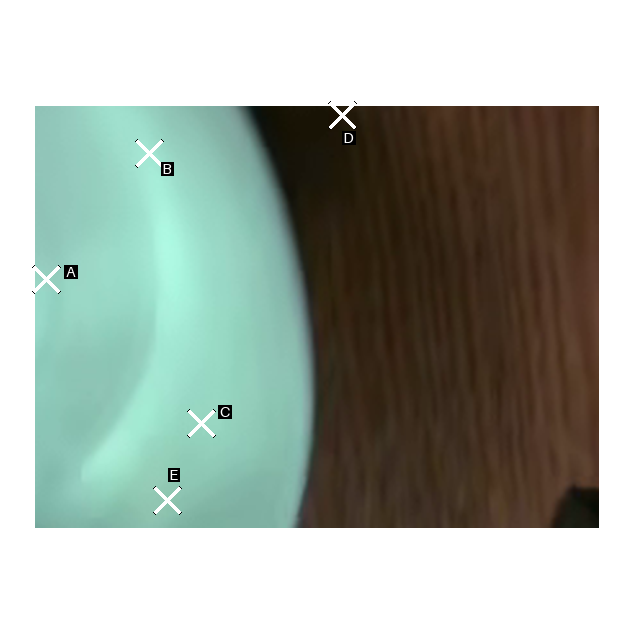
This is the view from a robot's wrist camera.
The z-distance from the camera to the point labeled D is 12.1 cm.
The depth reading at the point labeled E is 11.6 cm.
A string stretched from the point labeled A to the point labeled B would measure 2.5 cm.
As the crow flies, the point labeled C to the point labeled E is 1.2 cm.
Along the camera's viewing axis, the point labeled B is 11.4 cm out.
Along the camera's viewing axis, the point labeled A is 12.0 cm out.
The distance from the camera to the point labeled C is 11.6 cm.
